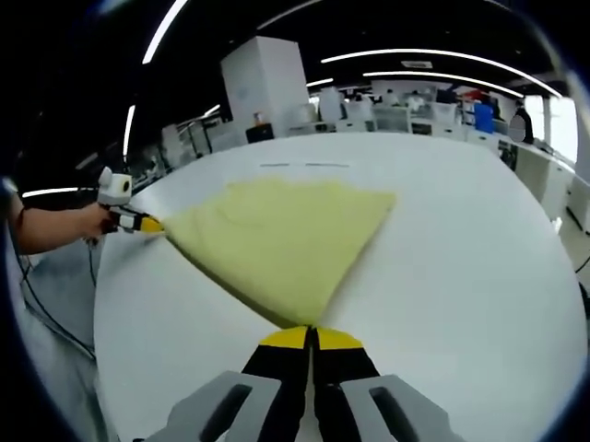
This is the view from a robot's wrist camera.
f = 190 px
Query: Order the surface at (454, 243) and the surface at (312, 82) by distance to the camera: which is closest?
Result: The surface at (454, 243).
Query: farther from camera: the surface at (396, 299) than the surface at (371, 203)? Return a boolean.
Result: False
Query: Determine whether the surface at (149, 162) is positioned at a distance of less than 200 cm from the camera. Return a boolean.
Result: False
